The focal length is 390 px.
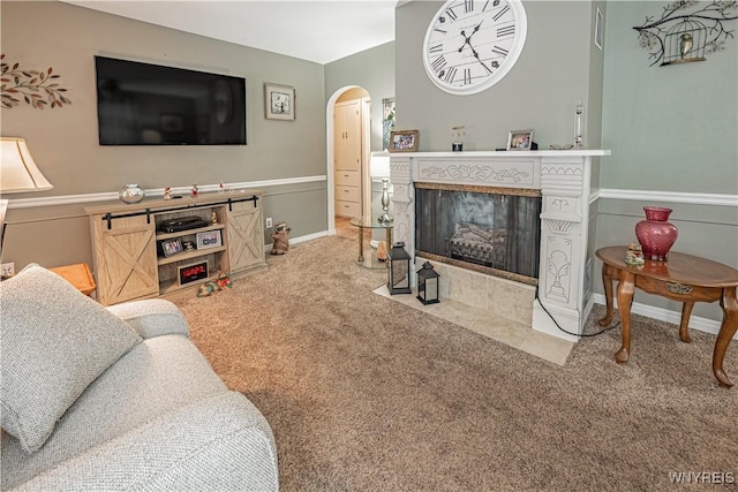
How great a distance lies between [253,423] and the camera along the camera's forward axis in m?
0.92

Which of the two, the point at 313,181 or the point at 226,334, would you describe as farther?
the point at 313,181

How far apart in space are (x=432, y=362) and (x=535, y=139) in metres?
1.59

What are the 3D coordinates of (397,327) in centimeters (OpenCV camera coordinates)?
(20, 58, 276)

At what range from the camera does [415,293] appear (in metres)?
3.37

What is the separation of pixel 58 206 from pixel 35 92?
899mm

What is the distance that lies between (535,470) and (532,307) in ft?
4.55

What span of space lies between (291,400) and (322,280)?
1889 millimetres

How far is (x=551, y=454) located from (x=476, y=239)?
1.69m

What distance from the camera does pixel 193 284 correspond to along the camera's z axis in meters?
3.65

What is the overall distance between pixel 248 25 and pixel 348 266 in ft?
8.49

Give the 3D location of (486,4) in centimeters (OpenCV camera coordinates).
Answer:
(81, -167, 268)

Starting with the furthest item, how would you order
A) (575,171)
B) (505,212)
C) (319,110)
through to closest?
(319,110), (505,212), (575,171)

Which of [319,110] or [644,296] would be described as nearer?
[644,296]

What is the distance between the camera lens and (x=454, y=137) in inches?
117

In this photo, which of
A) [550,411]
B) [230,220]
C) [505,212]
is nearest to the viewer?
[550,411]

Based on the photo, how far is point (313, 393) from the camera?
2020 mm

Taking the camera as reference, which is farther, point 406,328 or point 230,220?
point 230,220

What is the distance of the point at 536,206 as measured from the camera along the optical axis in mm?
2621

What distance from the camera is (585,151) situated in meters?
2.26

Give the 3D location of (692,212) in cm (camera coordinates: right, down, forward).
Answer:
(212, -22, 254)

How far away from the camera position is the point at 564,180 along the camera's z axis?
2.39m

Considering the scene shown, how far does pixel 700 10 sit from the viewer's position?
236 cm
